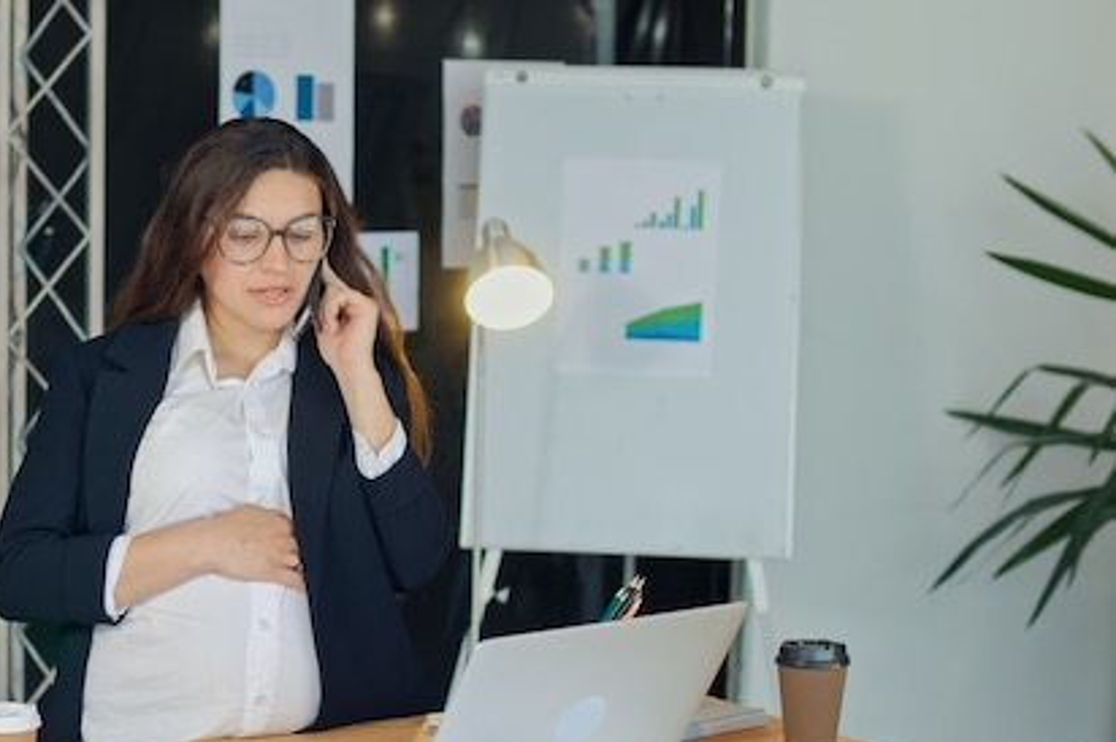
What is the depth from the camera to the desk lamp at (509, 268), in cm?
252.1
